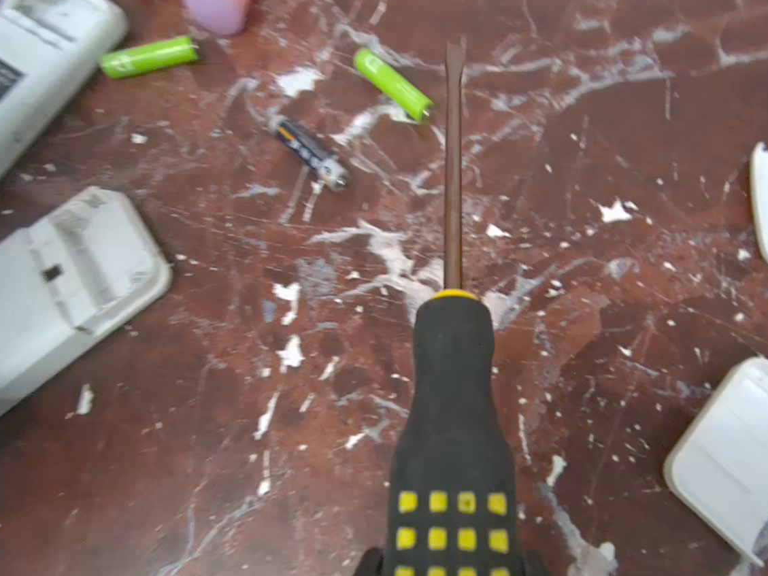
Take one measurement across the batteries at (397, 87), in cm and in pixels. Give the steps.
True size ≈ 4.5 cm
Edges: (357, 52), (428, 115)
Size in the image = √((428 − 357)² + (115 − 52)²) = 95 px
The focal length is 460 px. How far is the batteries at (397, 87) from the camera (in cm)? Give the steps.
Depth = focal length × true size ÷ size in the image = 460 × 4.5 ÷ 95 = 21.8 cm
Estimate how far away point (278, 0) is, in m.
0.235
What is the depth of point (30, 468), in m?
0.176
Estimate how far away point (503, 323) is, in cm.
18.1
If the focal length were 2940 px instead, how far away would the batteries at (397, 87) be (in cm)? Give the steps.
Depth = focal length × true size ÷ size in the image = 2940 × 4.5 ÷ 95 = 139.3 cm
